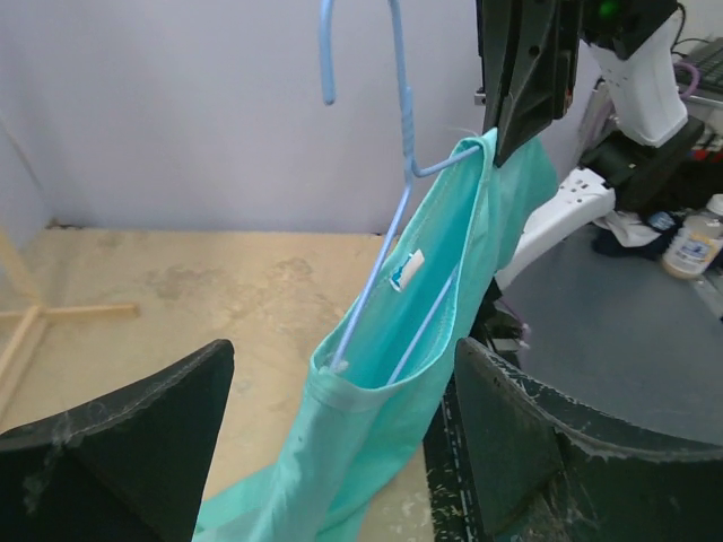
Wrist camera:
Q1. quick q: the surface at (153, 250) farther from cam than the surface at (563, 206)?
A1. Yes.

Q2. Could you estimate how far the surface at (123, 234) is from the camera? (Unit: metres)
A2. 0.853 m.

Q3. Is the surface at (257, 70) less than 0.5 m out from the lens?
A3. No.

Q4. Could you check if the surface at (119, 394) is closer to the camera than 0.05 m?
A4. No.

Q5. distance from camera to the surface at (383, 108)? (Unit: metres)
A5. 0.758 m.

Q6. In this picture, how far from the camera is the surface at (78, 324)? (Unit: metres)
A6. 0.687 m.

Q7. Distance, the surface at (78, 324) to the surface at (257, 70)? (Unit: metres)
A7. 0.496 m.

